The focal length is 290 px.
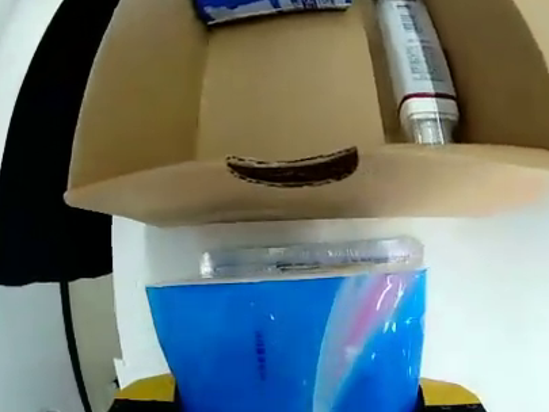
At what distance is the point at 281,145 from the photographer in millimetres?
155

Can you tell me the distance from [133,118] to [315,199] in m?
0.087

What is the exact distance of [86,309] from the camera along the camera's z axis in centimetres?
113.5

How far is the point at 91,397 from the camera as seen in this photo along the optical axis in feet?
3.520

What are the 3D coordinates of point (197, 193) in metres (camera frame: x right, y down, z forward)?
(-0.023, -0.004, 0.084)

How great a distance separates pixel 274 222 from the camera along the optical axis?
15.1 cm

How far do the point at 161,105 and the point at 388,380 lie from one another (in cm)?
15.3

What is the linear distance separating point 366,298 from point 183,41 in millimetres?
174

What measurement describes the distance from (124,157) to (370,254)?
0.122 m

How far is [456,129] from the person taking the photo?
0.110 metres

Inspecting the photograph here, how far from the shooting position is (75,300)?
1165 mm

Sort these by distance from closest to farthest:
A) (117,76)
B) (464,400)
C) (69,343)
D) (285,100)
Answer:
(464,400) → (117,76) → (285,100) → (69,343)

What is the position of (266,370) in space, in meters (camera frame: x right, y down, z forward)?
(-0.003, 0.045, 0.070)

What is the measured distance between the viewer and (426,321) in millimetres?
123

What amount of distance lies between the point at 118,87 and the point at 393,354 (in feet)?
0.462

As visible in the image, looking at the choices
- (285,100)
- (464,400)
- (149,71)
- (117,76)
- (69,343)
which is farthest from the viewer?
(69,343)

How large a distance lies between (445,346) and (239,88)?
19.0cm

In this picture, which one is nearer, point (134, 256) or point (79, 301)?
point (134, 256)

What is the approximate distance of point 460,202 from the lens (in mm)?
91

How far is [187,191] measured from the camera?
0.081 meters

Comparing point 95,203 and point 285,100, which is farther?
point 285,100

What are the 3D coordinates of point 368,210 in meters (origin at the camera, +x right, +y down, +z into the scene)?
(0.040, 0.001, 0.119)

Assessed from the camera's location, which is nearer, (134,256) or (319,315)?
(319,315)
